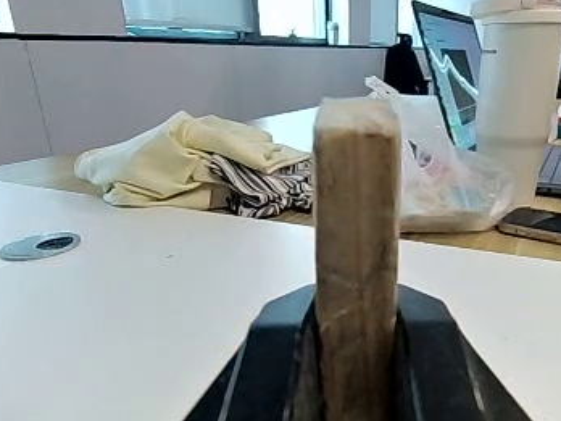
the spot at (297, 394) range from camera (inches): 2.5
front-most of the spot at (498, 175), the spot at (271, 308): spot at (271, 308)
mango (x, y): Not visible
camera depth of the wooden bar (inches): 2.8
